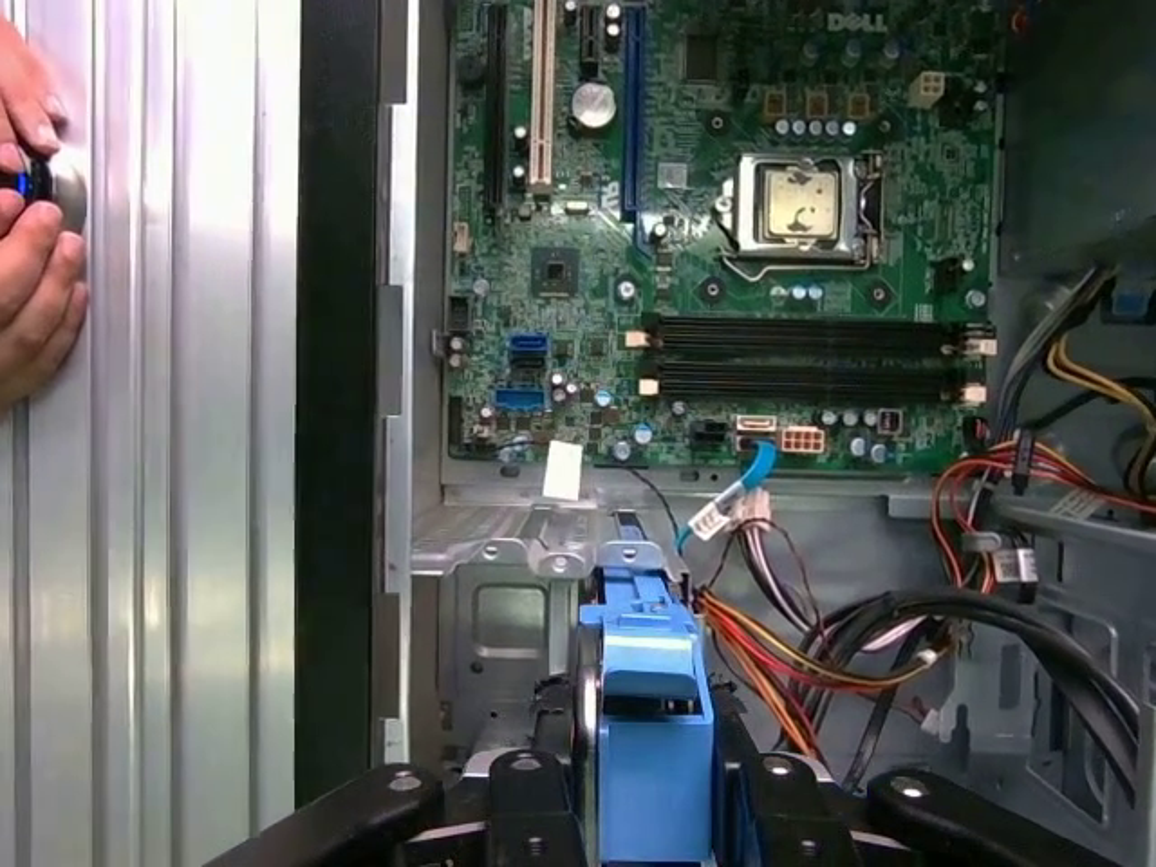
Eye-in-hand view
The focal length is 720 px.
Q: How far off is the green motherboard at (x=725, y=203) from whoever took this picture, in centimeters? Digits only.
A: 32.4
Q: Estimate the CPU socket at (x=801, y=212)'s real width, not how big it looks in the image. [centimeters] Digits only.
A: 4.9
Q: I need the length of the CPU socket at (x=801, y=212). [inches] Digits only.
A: 2.9
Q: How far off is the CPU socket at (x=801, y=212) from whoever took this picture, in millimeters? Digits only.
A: 320
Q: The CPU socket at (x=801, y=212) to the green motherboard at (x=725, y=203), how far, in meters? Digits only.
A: 0.034
